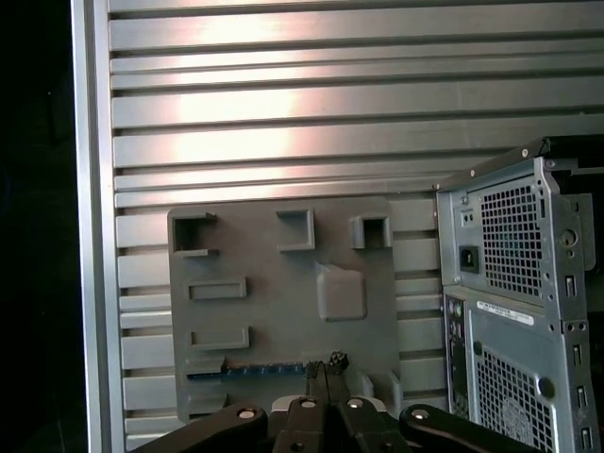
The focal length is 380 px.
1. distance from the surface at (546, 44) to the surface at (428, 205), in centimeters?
Around 21.0 cm.
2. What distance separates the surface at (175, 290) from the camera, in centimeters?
Roughly 36.0 cm from the viewpoint.
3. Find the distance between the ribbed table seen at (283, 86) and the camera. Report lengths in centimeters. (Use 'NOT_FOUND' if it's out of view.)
Its depth is about 37.6 cm.
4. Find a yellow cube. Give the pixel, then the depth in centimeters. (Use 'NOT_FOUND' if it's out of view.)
NOT_FOUND
